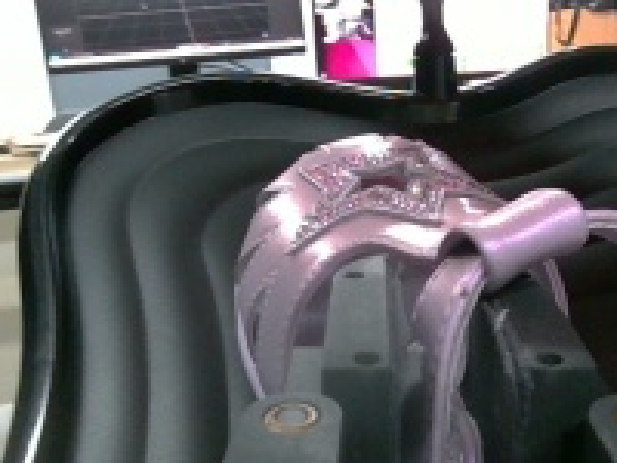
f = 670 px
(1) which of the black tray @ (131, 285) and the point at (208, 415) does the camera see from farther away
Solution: the black tray @ (131, 285)
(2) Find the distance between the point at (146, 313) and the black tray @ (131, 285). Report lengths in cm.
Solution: about 1.2 centimetres
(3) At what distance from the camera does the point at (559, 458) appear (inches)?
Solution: about 2.9 inches
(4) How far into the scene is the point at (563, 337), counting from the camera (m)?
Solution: about 0.081 metres
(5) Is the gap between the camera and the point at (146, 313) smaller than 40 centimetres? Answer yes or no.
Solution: yes
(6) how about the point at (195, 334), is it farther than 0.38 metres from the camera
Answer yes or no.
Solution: no
